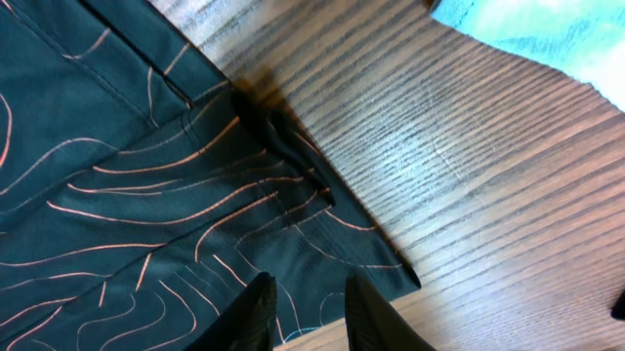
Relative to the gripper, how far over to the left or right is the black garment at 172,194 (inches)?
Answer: I'd say 2.2 in to the left.
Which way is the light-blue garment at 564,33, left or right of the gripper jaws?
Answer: Looks like right.
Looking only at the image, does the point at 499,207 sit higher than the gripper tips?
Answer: Yes.
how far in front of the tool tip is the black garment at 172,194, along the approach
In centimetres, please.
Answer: 4.3 cm along the approach axis.
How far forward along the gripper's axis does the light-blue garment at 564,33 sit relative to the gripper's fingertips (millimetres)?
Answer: Around 31 mm forward.
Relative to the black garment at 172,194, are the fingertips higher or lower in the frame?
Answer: The fingertips are lower in the frame.
